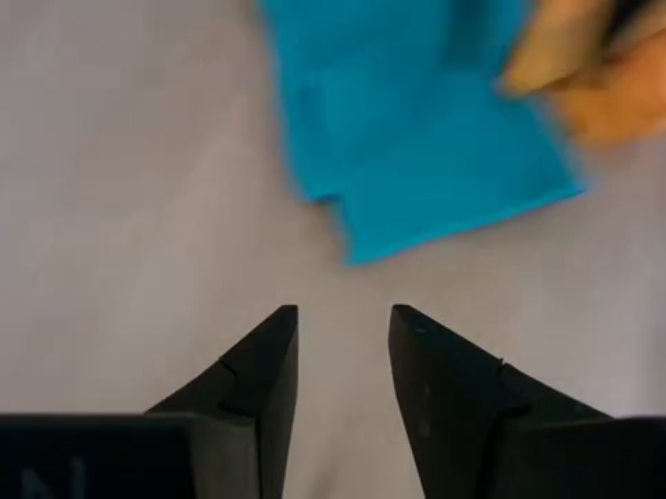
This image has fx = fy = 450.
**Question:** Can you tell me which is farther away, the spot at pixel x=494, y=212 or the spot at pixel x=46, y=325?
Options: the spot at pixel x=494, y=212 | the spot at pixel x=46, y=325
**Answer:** the spot at pixel x=494, y=212

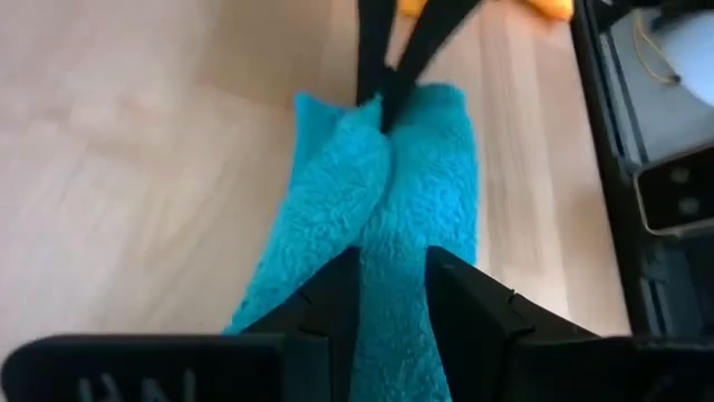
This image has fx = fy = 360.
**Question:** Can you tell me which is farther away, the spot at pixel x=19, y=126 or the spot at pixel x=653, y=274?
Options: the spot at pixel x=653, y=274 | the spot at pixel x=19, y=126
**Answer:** the spot at pixel x=653, y=274

